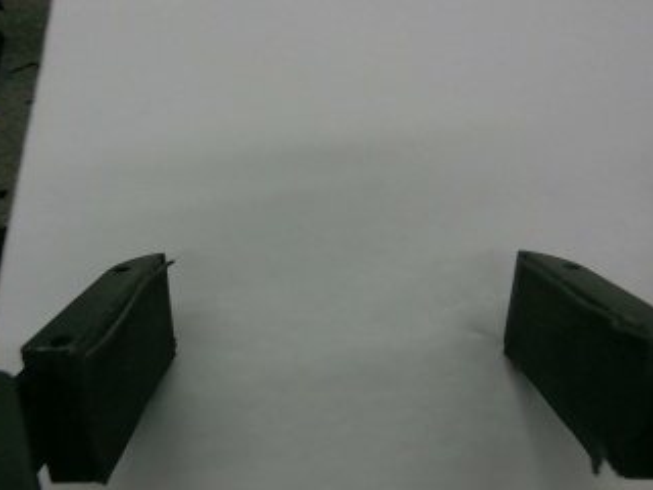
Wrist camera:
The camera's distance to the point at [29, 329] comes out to 4.0 inches.
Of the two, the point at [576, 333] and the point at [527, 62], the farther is the point at [527, 62].
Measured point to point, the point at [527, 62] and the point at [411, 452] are 5.2 inches apart.
